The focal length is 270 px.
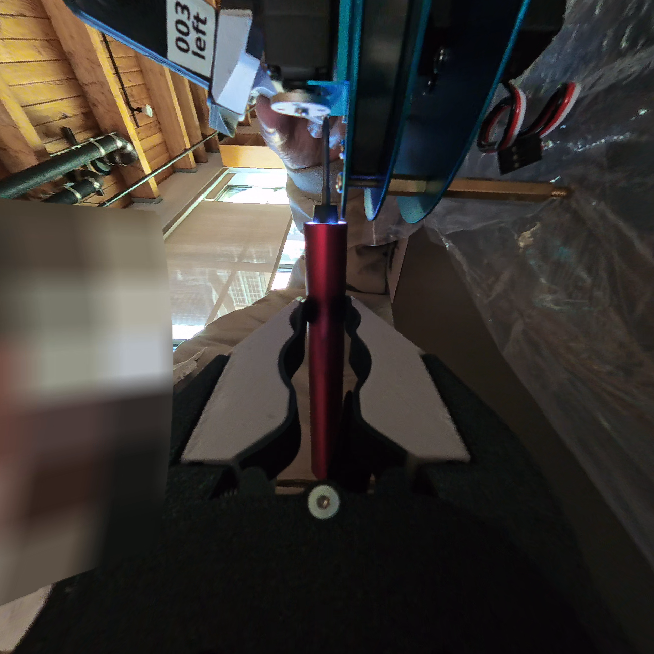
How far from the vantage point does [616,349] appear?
2.79 inches

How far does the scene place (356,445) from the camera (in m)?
0.08

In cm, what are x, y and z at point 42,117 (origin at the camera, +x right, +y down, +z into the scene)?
(-247.8, -183.1, 239.2)

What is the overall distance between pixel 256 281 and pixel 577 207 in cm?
263.6

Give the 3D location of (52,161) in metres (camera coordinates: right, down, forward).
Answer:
(-2.065, -1.242, 2.065)

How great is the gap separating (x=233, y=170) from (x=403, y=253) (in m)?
5.34

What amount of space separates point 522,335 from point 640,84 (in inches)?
2.94

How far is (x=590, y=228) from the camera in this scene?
7.9 centimetres

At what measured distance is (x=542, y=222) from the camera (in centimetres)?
9.8

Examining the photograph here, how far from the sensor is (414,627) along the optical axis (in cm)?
3.8

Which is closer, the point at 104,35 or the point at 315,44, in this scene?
the point at 315,44

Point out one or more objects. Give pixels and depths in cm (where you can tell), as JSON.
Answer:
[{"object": "brass standoff", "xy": [495, 189], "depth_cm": 9.7}, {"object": "white servo horn", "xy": [300, 108], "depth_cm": 9.2}, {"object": "blue plates", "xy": [407, 141]}, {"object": "servo cable", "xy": [516, 155]}, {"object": "red electric screwdriver", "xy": [324, 354], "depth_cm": 14.1}]

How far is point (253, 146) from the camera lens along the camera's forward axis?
4336 mm

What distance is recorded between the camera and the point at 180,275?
103.13 inches

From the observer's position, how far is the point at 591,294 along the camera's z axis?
0.08 metres

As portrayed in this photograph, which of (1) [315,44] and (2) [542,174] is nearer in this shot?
(1) [315,44]

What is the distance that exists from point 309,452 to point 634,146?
0.794 feet
